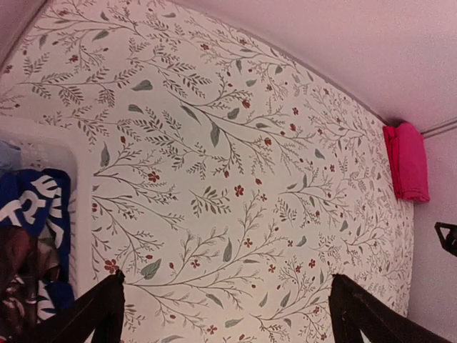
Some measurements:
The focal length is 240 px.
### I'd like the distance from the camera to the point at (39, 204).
about 0.164 metres

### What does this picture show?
A gripper's camera looks down at a pale surface with a floral pattern, with a white bin of dark and blue patterned fabric on the left and a red folded item on the right.

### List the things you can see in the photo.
Floral-patterned surface, white bin with dark and blue fabric, red folded item, dark gripper tips

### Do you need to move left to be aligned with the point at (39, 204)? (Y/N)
Y

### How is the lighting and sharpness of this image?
The lighting is a bit dim with a pinkish cast, and the image is slightly soft.

